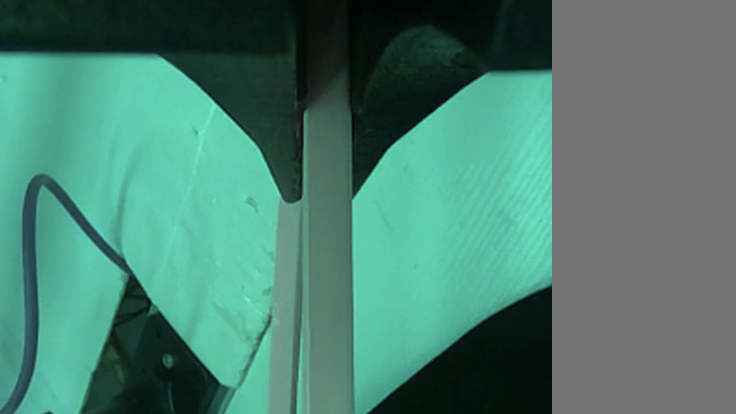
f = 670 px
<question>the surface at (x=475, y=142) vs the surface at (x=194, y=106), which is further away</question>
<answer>the surface at (x=194, y=106)</answer>
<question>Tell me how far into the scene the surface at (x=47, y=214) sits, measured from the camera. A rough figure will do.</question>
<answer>~554 millimetres</answer>
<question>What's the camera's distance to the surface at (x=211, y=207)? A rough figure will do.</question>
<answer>~406 millimetres</answer>
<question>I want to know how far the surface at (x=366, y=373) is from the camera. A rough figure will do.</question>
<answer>~351 millimetres</answer>
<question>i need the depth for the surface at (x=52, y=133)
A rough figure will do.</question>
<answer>~524 millimetres</answer>
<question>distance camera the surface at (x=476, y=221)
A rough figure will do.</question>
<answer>~293 millimetres</answer>
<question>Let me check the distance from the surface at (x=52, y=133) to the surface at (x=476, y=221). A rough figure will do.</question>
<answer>~353 millimetres</answer>
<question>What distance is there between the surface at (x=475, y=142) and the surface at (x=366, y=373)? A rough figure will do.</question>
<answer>~136 millimetres</answer>
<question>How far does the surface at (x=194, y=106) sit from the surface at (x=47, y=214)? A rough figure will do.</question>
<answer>~217 millimetres</answer>
